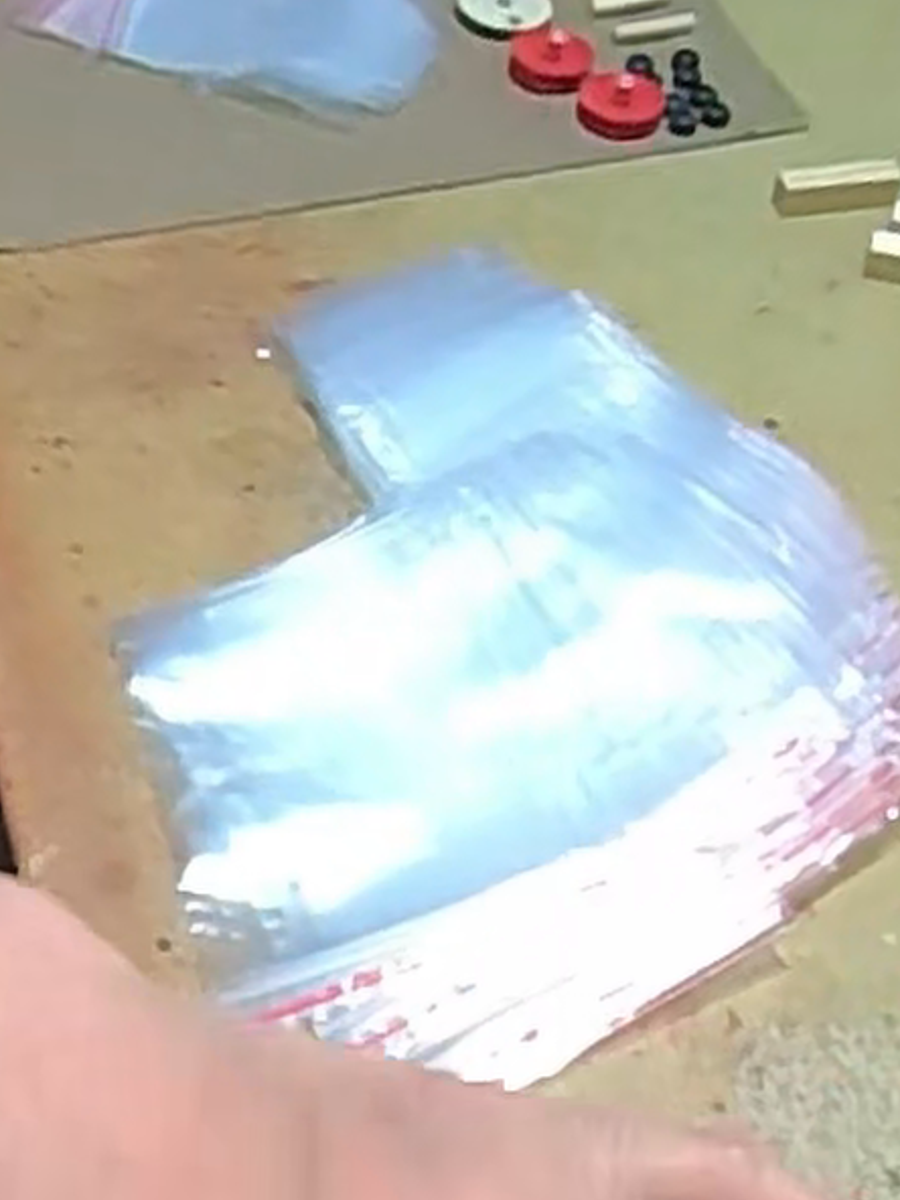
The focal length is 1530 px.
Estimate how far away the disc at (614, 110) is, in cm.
51.7
